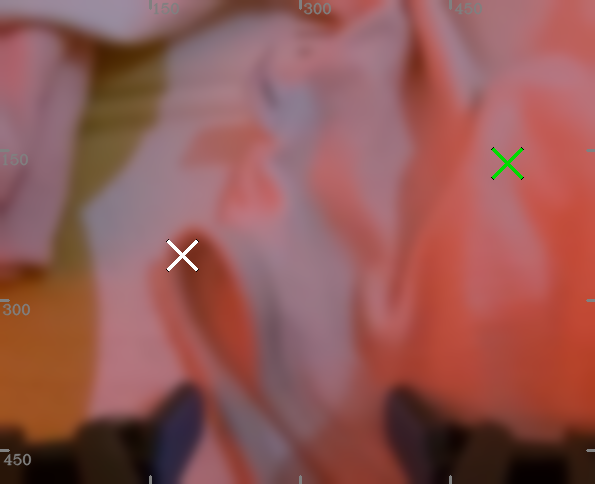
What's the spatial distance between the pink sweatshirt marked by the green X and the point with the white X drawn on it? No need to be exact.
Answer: 11 cm
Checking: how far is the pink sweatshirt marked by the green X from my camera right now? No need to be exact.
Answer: 16 cm
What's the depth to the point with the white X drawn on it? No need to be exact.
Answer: 15 cm
